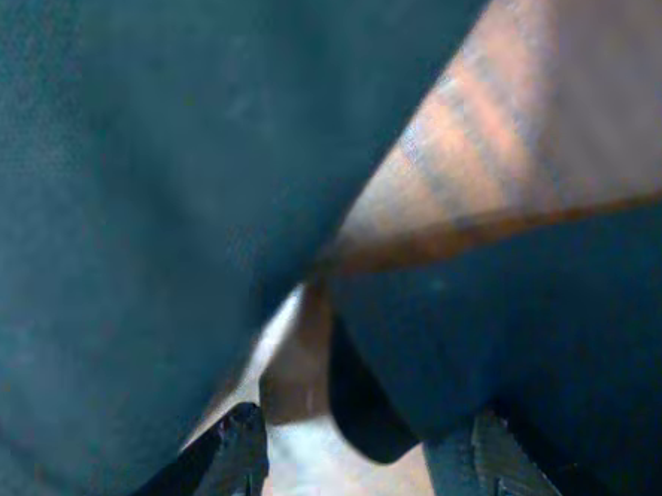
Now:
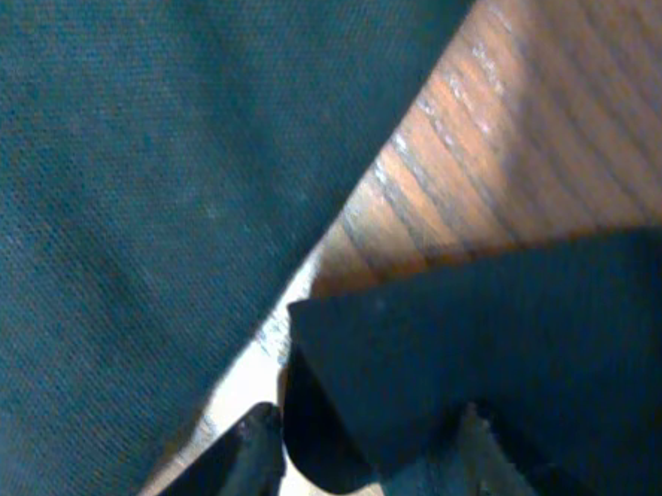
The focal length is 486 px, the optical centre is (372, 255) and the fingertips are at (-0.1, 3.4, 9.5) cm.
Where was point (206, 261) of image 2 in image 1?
[264, 181]
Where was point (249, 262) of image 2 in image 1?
[311, 182]
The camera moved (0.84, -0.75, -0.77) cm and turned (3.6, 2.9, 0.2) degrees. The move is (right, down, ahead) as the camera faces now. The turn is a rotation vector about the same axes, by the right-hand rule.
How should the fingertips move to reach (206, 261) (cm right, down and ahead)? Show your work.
In image 1: (264, 181)
Lens distortion: small
With the camera's turn undone = (264, 181) rotated by (-3.6, -2.9, -0.2) degrees = (239, 212)
Disparity in y = 212 - 261 = -49 px
Pixels from centre = 212 - 255 = -43 px
Depth = (focal length * move down - pixels from centre * move ahead) / disparity = (486 * (-0.75) - (-43) * (-0.77)) / (-49) = (-364.5 - 33.11) / (-49) = -397.61 / (-49) = 8.1 cm
Right of the camera = (x - centre x) * depth / focal length = (206 - 372) * 8.1 / 486 = -2.8 cm
Down from the camera = (y - centre y) * depth / focal length = (261 - 255) * 8.1 / 486 = 0.1 cm
Offset = (right, down, depth) - fingertips = (-2.8, 0.1, 8.1) - (-0.1, 3.4, 9.5) = (-2.7, -3.3, -1.4) cm
If I closed now, would that point be between the fingertips? no
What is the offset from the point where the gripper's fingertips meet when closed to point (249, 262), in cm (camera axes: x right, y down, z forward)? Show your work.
In image 1: (311, 182)
Lens distortion: small
With the camera's turn undone = (311, 182) rotated by (-3.6, -2.9, -0.2) degrees = (286, 213)
Disparity in y = 213 - 262 = -49 px
Pixels from centre = 213 - 255 = -42 px
Depth = (focal length * move down - pixels from centre * move ahead) / disparity = (486 * (-0.75) - (-42) * (-0.77)) / (-49) = (-364.5 - 32.34) / (-49) = -396.84 / (-49) = 8.1 cm
Right of the camera = (x - centre x) * depth / focal length = (249 - 372) * 8.1 / 486 = -2.0 cm
Down from the camera = (y - centre y) * depth / focal length = (262 - 255) * 8.1 / 486 = 0.1 cm
Offset = (right, down, depth) - fingertips = (-2.0, 0.1, 8.1) - (-0.1, 3.4, 9.5) = (-1.9, -3.3, -1.4) cm
If I closed now, would that point be between the fingertips? no
